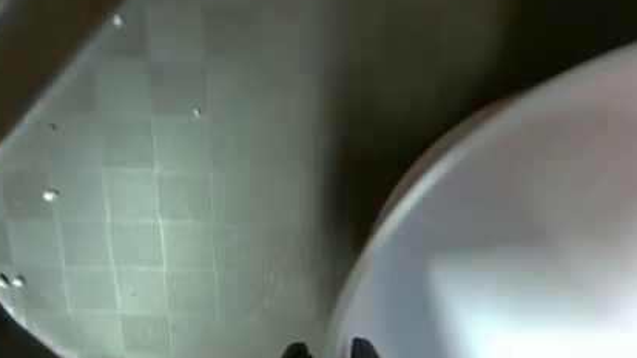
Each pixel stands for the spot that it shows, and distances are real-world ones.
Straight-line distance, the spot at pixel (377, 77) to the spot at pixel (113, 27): 57 millimetres.
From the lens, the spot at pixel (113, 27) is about 107 millimetres away.
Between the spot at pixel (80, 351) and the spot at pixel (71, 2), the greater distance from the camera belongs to the spot at pixel (80, 351).
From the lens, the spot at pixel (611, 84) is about 102 millimetres away.
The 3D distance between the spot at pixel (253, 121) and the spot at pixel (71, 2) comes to 43 millimetres.
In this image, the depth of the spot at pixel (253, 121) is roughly 113 millimetres.
